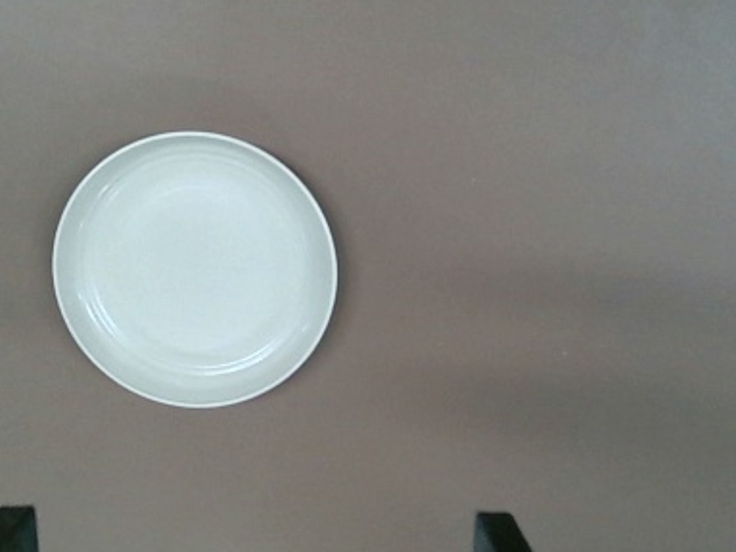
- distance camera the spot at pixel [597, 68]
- Depth: 51.4 cm.
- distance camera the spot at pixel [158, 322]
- Depth: 53.9 cm.
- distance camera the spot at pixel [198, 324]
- Depth: 54.1 cm.
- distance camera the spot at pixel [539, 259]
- Depth: 54.5 cm.
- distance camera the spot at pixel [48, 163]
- Depth: 51.0 cm.
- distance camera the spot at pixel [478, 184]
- Depth: 53.0 cm.
